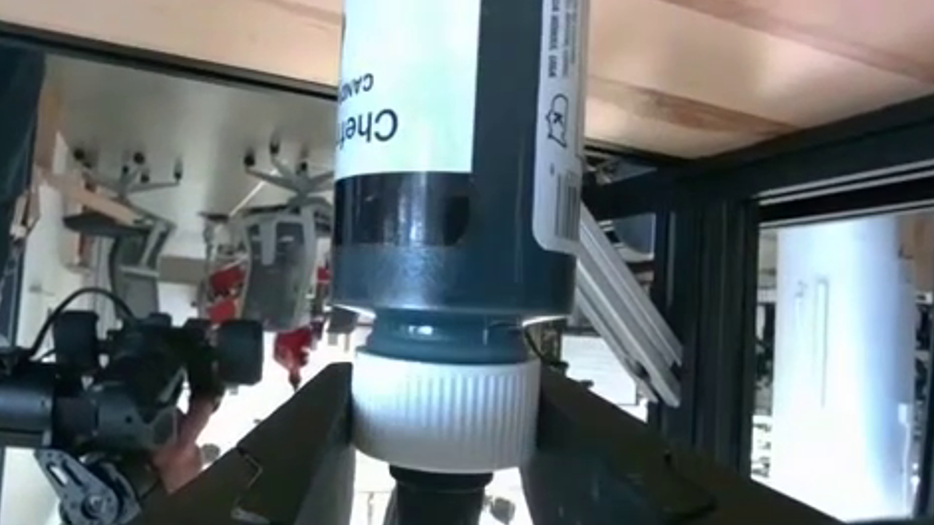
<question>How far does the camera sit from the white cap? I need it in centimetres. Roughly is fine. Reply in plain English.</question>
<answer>Estimated at 9 centimeters.</answer>
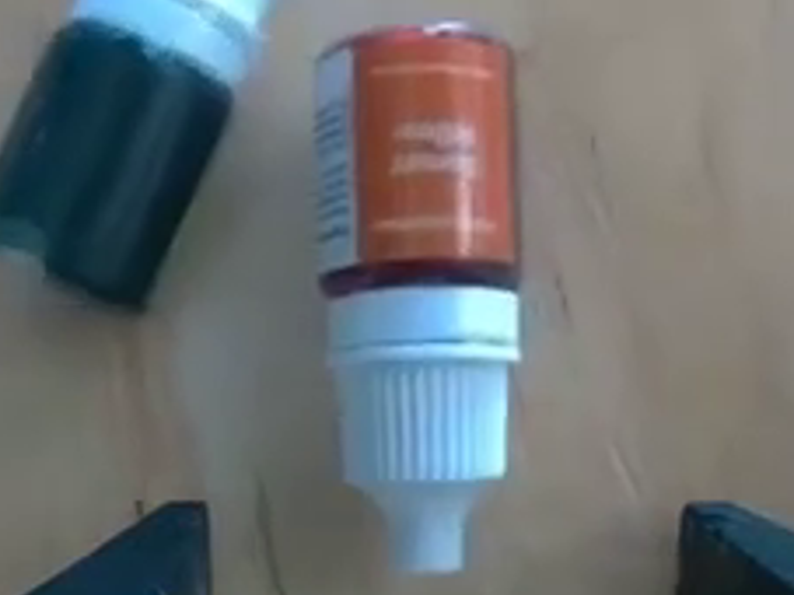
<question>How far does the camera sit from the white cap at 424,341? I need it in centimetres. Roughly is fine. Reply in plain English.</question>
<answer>Estimated at 10 centimeters.</answer>
